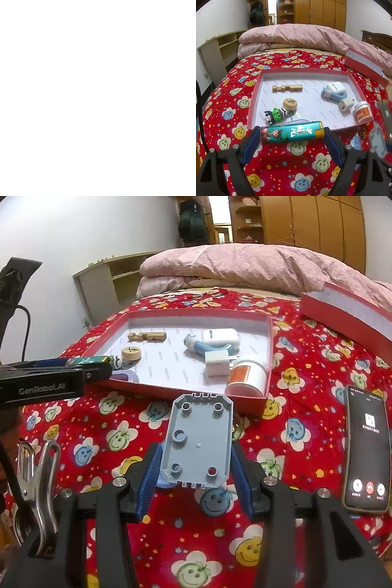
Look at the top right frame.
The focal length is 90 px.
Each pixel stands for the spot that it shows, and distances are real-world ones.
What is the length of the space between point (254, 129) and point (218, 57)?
1309mm

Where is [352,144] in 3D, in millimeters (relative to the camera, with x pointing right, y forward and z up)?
(123, 146, -95)

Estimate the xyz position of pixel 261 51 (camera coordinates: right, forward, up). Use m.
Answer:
(-0.240, 0.609, 0.356)

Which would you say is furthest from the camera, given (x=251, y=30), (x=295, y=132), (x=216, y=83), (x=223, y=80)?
(x=216, y=83)

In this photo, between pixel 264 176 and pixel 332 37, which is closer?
pixel 264 176

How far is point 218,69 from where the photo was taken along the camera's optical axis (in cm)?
93.2

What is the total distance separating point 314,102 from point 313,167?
14.6 cm

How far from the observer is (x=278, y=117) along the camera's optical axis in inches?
6.86

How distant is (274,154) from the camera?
0.14 m

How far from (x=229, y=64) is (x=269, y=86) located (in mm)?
1872

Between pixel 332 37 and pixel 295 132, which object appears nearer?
pixel 295 132

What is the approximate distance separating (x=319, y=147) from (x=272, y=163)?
9.3 centimetres

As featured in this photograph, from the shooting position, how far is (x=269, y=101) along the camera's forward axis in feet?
0.70

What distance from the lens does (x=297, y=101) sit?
21.8 cm

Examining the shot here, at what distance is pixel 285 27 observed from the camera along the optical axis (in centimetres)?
62.8

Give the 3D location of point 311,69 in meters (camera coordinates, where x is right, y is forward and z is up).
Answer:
(0.049, 0.257, 0.081)

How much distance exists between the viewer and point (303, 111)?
0.664 feet

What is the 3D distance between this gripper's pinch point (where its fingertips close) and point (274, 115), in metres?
0.06

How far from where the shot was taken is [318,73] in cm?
26.6

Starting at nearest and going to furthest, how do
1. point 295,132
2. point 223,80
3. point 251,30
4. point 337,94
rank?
point 295,132, point 337,94, point 223,80, point 251,30

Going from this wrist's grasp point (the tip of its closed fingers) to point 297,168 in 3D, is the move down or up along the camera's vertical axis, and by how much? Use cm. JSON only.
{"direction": "down", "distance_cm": 8.2}

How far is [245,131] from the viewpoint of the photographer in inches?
6.51

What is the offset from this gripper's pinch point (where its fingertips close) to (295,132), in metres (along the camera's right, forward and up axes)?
(0.005, -0.023, 0.001)

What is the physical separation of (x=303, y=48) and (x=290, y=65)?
0.37 meters

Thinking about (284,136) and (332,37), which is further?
(332,37)

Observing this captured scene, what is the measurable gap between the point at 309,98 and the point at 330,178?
0.19 m

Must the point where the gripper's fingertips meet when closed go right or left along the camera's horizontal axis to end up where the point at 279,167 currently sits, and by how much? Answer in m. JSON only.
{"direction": "left", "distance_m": 0.021}
